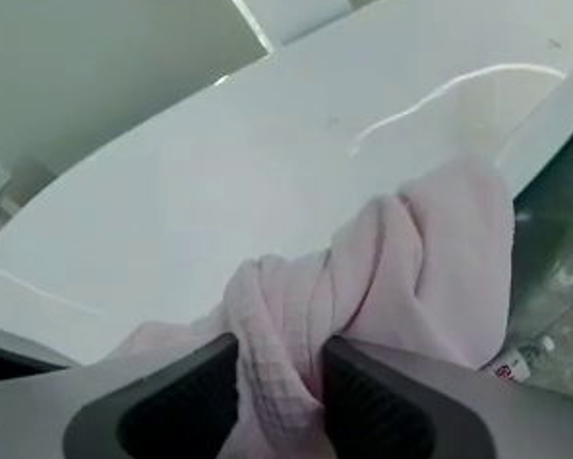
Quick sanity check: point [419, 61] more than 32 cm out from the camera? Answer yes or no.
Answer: Yes.
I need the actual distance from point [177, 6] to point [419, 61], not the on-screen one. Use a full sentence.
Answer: The distance separating point [177, 6] and point [419, 61] is roughly 66.1 cm.
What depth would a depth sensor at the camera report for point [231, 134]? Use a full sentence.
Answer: Point [231, 134] lies at roughly 65.3 cm from the camera.
